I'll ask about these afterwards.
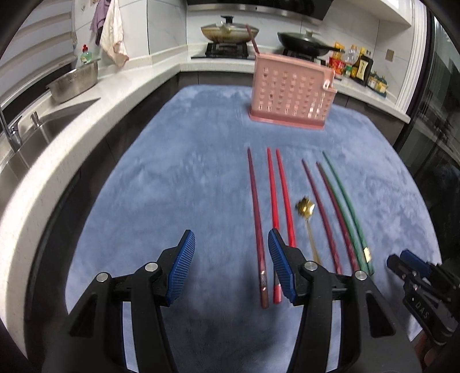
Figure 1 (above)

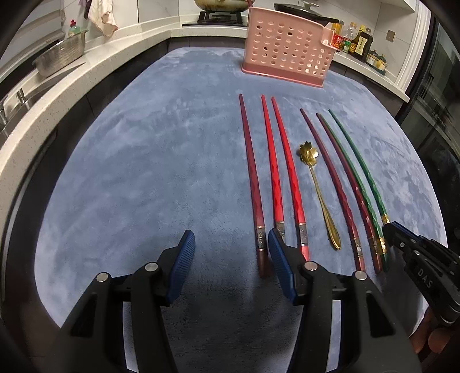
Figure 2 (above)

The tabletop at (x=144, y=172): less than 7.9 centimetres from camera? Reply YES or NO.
NO.
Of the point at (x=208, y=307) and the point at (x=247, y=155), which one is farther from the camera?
The point at (x=247, y=155).
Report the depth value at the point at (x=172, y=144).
About 18.0 centimetres.
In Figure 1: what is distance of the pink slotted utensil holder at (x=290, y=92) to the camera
About 30.6 centimetres.
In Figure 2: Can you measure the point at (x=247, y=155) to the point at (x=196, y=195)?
About 6.7 centimetres.
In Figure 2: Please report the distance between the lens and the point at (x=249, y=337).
About 9.2 centimetres.
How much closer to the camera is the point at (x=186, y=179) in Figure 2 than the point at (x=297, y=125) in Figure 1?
20.4 centimetres.
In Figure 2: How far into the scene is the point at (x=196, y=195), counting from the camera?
About 15.0 centimetres.
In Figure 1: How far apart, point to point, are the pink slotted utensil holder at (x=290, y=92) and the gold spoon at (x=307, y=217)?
About 24.9 centimetres.
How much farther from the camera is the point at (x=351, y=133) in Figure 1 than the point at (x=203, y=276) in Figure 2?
26.2 centimetres.
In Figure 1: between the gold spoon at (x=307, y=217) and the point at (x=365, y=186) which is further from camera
The point at (x=365, y=186).
